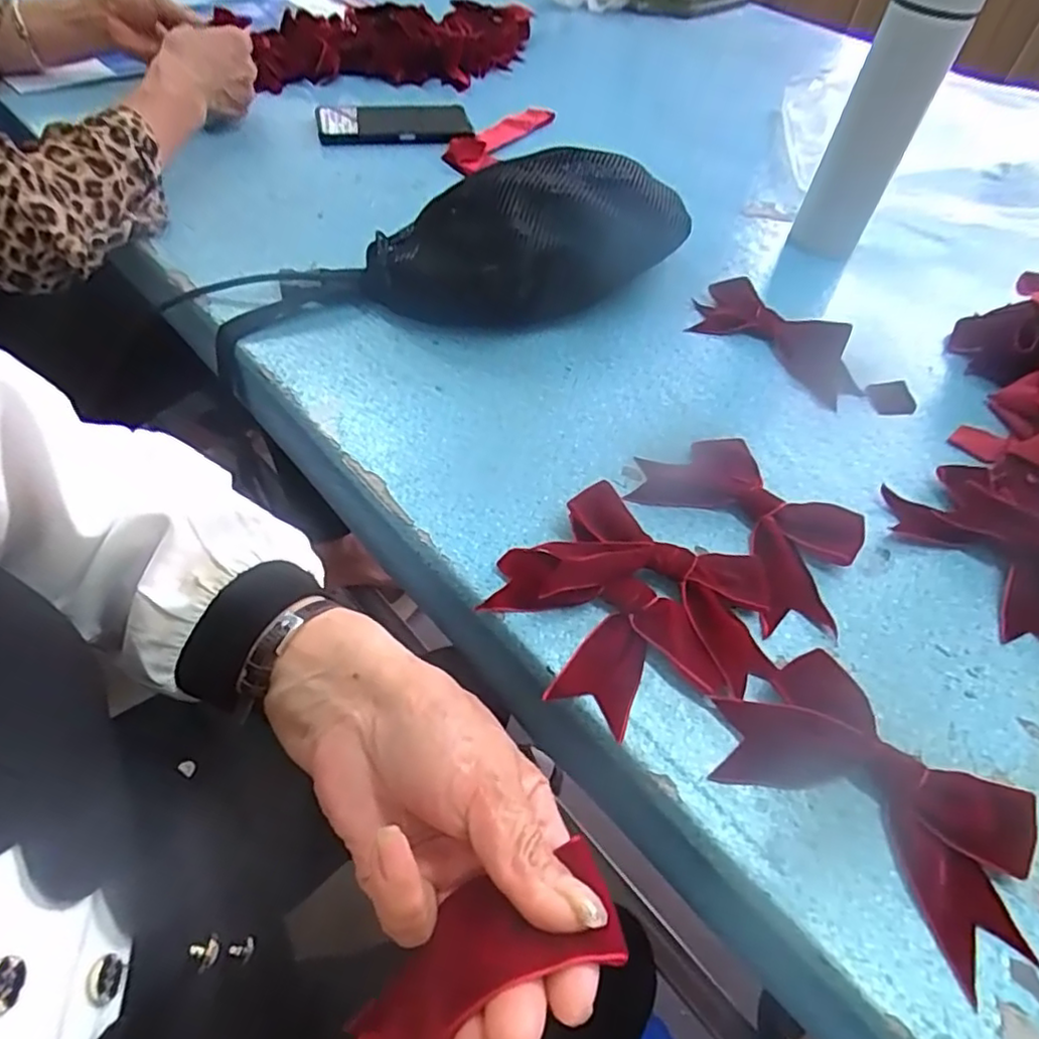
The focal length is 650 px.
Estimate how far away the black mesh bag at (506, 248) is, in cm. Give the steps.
Opposite edges: (391, 310), (657, 178)
Physical span ≈ 24.1 cm
Apparent span = √((657 - 391)² + (310 - 178)²) = 297 px
Depth = focal length × physical span / apparent span = 650 × 24.1 / 297 = 52.7 cm
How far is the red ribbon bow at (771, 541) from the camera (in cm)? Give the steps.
Opposite edges: (625, 497), (836, 630)
Physical span ≈ 15.3 cm
Apparent span = √((836 - 625)² + (630 - 497)²) = 249 px
Depth = focal length × physical span / apparent span = 650 × 15.3 / 249 = 39.9 cm
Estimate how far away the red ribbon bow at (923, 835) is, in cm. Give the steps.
Opposite edges: (733, 699), (1038, 964)
Physical span ≈ 18.9 cm
Apparent span = √((1038 - 733)² + (964 - 699)²) = 404 px
Depth = focal length × physical span / apparent span = 650 × 18.9 / 404 = 30.4 cm
